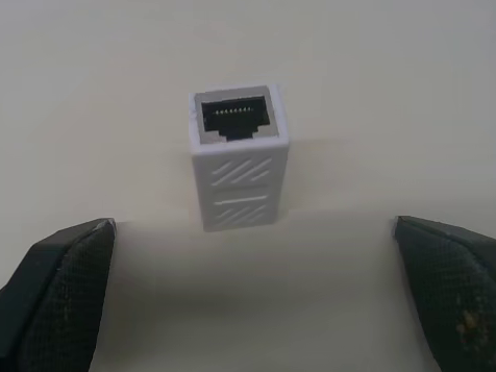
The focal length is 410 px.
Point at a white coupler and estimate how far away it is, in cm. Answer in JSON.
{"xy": [239, 154], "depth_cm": 8.6}
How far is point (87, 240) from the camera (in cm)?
8.2
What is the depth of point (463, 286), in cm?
7.2
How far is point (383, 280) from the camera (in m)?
0.103
